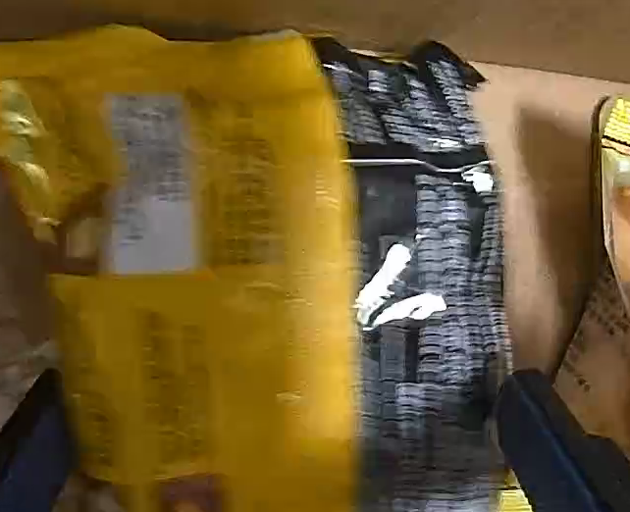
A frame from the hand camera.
Operator: How far does the camera sit from pixel (x=309, y=387)? In centimeters, please. Use a full sentence.
Robot: Relative to the camera, pixel (x=309, y=387) sits at a depth of 10.6 centimeters.
Operator: What is the distance between the camera and pixel (x=561, y=187)? In centimeters, please. Use a full sentence.
Robot: The distance between the lens and pixel (x=561, y=187) is 15.0 centimeters.
Operator: Length of the straight line joining pixel (x=138, y=366) and pixel (x=58, y=218)? In centimeters, please. Use a full sentence.
Robot: Pixel (x=58, y=218) lies at a distance from pixel (x=138, y=366) of about 3.0 centimeters.
